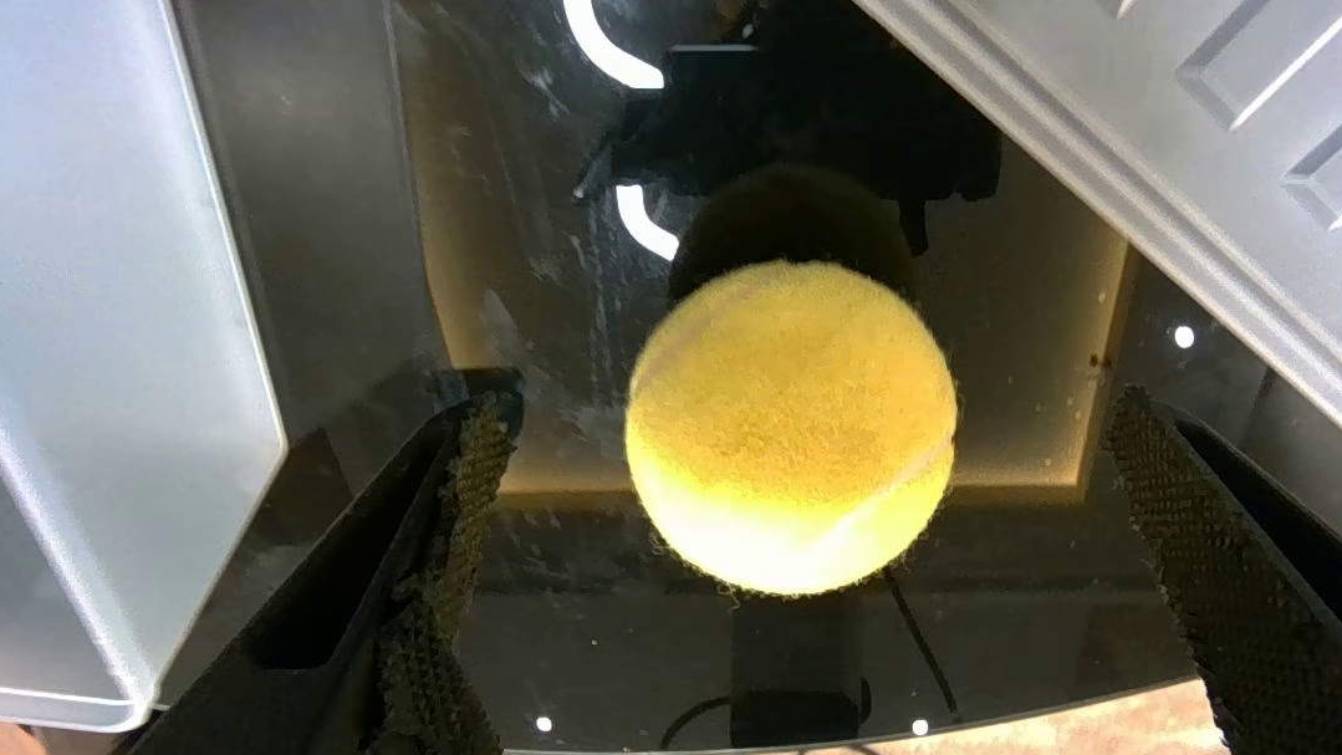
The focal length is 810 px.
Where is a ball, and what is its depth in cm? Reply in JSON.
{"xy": [794, 422], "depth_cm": 13.4}
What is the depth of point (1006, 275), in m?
0.176
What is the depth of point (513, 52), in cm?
15.5
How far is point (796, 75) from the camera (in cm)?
15.4
